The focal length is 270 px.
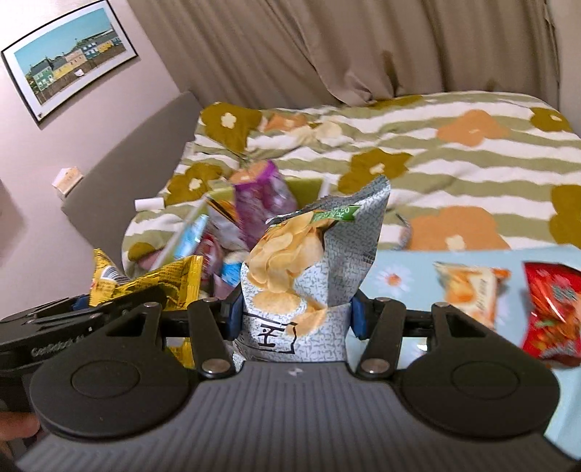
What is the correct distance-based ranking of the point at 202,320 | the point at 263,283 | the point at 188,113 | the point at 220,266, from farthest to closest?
the point at 188,113 > the point at 220,266 > the point at 263,283 > the point at 202,320

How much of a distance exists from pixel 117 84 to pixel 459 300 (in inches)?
66.98

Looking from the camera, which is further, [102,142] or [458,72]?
[102,142]

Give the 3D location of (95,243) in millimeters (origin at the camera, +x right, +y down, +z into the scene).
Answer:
(-897, 70, 982)

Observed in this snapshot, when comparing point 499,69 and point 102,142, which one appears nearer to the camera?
point 499,69

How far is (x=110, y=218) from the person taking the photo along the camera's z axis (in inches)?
41.21

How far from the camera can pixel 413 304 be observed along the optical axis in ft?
1.048

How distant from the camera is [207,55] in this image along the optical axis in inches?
46.25

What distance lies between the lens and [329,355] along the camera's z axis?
99 mm

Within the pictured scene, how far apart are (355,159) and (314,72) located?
1.845ft

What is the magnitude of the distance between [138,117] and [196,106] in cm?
39.3

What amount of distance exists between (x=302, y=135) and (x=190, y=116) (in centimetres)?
86.3

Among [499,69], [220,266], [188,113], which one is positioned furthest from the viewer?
[188,113]

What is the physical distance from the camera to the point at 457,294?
0.250m

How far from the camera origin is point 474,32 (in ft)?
2.366

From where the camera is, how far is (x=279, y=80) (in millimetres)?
1213

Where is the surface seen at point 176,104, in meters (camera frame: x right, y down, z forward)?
(-0.718, -0.749, 1.413)

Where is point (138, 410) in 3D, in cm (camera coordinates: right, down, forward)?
(-3.0, 3.6, 3.7)

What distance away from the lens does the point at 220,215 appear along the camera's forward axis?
40.5 centimetres

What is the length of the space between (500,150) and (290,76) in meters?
0.988

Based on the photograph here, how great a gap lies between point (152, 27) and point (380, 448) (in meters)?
1.847

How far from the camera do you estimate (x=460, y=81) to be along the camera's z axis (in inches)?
36.08

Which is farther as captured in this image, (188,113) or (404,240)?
(188,113)
